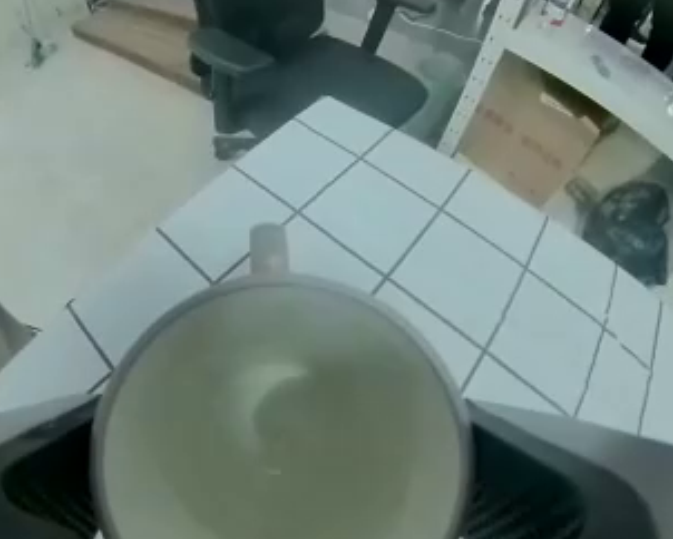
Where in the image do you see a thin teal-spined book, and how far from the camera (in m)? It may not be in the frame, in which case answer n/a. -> n/a
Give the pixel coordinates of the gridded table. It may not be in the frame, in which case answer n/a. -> (515, 268)
